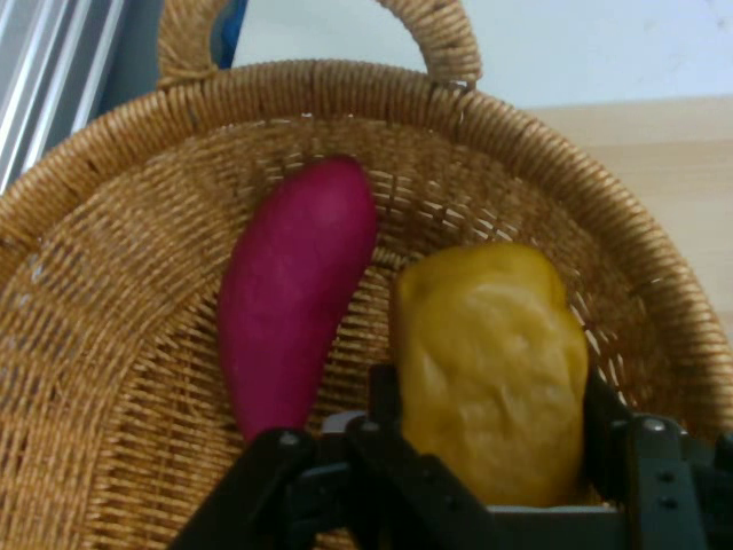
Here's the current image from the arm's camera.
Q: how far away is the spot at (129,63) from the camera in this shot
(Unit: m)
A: 0.392 metres
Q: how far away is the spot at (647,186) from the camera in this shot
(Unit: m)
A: 0.285 metres
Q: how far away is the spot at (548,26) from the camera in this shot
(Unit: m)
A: 0.334 metres
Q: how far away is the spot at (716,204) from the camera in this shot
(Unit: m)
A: 0.278 metres
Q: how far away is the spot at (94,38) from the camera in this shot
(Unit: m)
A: 0.366 metres
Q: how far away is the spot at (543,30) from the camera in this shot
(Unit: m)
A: 0.334 metres
